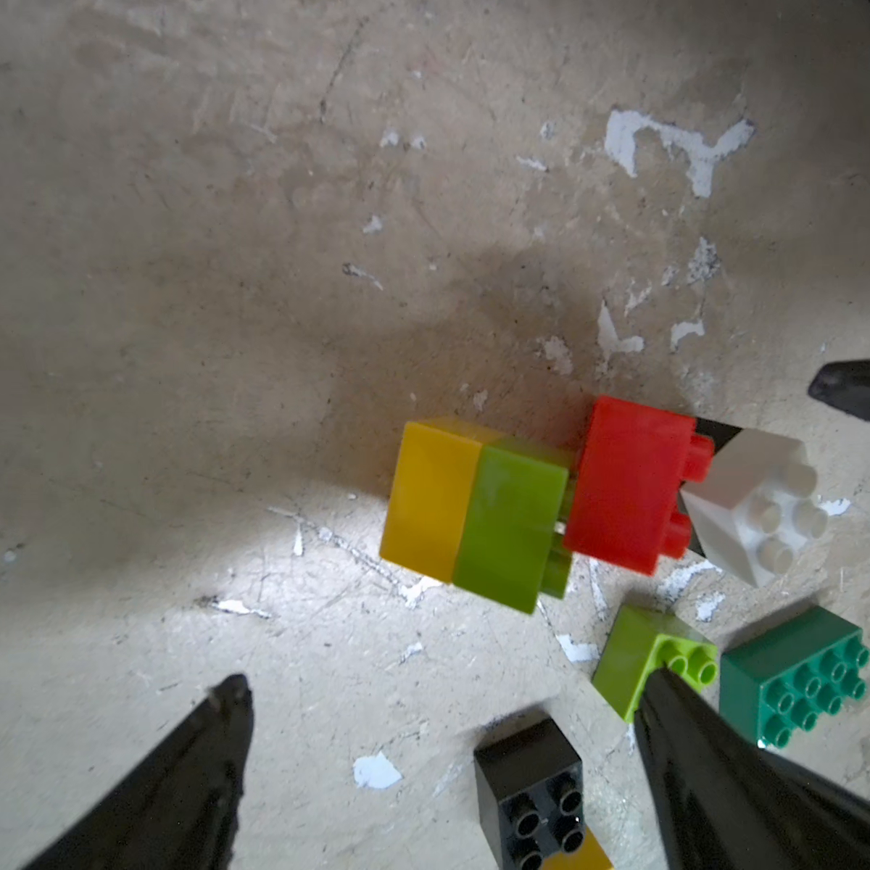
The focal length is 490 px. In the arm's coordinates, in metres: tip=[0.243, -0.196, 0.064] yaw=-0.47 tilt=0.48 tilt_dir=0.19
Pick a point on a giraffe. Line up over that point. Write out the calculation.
Giraffe: at (521, 505)
Going straight down, the gripper lands at: (389, 575)
Gap right in the image ≈ 0.021 m
Gap up in the image ≈ 0.031 m
Image right, in the arm's axes = (cos(yaw), sin(yaw)) = (cos(-0.47), sin(-0.47)) = (0.892, -0.453)
Image up, in the arm's axes = (-sin(yaw), cos(yaw)) = (0.453, 0.892)
Move = gap right * image right + gap up * image up = 0.021 * (0.892, -0.453) + 0.031 * (0.453, 0.892) = (0.033, 0.018) m
New position = tip + move = (0.243, -0.196) + (0.033, 0.018) = (0.276, -0.178) m
Distance to move = sqrt(0.033^2 + 0.018^2) = 0.038 m
Lined up to begin with (within 0.02 m)? 0.038 >= 0.02, so no
